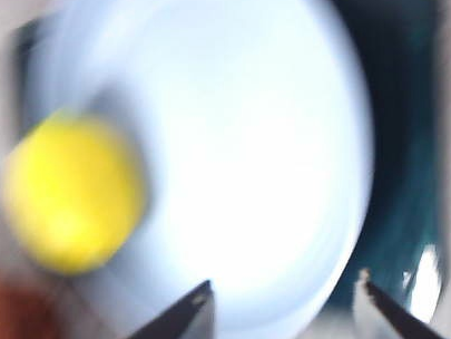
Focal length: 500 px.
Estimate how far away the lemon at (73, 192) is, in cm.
24.3
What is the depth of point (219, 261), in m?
0.259
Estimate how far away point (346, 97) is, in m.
0.182
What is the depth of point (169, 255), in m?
0.276
